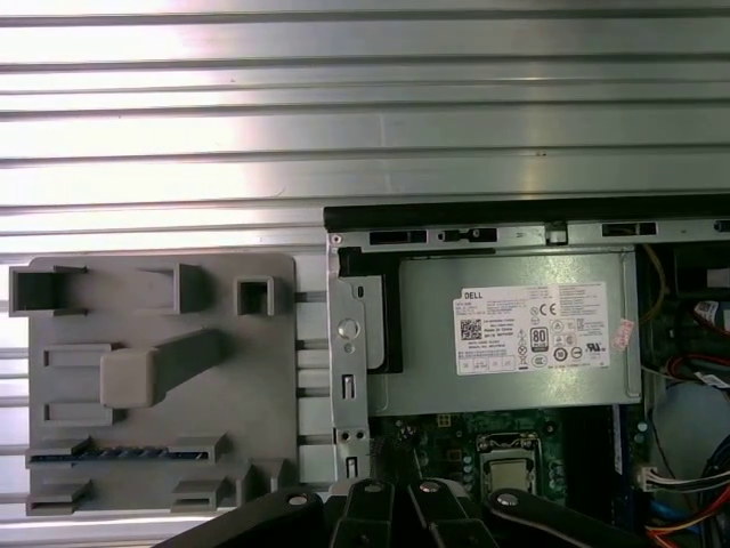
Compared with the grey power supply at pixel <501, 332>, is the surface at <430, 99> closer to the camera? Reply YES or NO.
NO
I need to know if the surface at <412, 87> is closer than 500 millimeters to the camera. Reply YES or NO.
YES
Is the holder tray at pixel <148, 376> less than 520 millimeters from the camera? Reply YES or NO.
YES
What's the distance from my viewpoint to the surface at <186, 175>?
about 378 millimeters
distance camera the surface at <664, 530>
about 333 millimeters
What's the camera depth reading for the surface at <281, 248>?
about 379 millimeters
